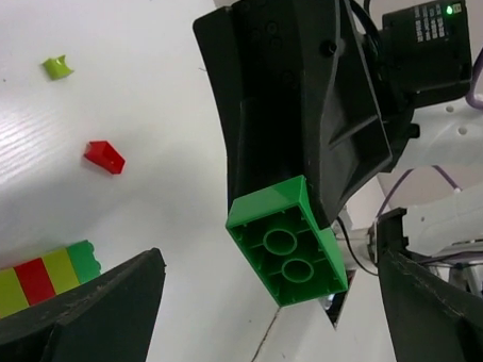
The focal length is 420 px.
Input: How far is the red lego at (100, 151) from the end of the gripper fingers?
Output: around 27.8 centimeters
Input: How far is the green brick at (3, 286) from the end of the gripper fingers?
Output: around 22.2 centimeters
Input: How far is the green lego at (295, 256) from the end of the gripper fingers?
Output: around 1.9 centimeters
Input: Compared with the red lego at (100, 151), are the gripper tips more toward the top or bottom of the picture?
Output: bottom
